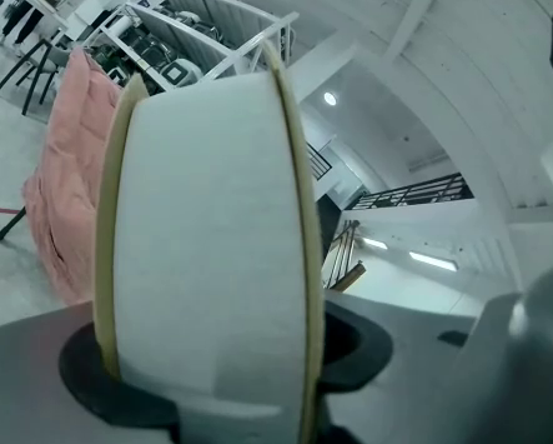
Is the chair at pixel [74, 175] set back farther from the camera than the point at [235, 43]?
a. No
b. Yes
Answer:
a.
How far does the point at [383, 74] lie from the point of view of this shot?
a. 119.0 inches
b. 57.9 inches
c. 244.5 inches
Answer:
b.
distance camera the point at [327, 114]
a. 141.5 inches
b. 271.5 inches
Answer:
b.
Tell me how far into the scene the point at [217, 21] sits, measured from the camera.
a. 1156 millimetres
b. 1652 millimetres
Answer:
a.
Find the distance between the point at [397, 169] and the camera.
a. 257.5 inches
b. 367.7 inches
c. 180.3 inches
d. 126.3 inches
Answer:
a.
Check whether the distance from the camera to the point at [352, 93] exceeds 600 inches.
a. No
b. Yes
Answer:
a.
